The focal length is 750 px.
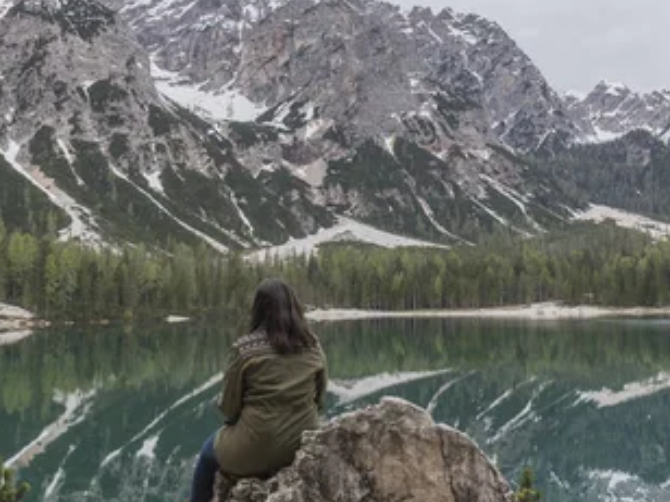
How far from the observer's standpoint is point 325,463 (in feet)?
26.1

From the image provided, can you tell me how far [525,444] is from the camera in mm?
40728

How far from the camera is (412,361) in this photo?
76.2 m

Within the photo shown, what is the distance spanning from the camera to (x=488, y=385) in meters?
59.9

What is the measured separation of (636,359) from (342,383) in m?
30.8

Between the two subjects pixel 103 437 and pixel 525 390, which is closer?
pixel 103 437

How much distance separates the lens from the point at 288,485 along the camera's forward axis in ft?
26.4

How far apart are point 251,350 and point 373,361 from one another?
69785mm

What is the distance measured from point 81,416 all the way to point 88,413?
2.31 ft

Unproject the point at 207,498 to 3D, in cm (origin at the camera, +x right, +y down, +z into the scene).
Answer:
(-147, 291, 921)

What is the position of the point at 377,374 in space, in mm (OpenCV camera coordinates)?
(3944, 10887, 67107)

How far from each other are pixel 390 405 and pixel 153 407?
46651mm

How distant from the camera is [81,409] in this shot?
51873 millimetres

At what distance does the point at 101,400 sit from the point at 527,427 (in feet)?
97.3

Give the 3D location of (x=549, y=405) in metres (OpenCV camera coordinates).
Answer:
(14.97, 10.65, 51.71)

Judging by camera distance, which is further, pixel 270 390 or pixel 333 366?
pixel 333 366

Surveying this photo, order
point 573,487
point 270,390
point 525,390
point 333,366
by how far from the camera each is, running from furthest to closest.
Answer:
point 333,366 → point 525,390 → point 573,487 → point 270,390

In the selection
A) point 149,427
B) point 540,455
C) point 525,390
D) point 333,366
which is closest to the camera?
point 540,455

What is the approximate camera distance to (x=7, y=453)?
129ft

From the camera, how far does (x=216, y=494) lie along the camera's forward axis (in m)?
9.02

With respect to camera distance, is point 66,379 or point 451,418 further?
point 66,379

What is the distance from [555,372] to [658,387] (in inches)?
456

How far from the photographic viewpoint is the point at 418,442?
797 centimetres
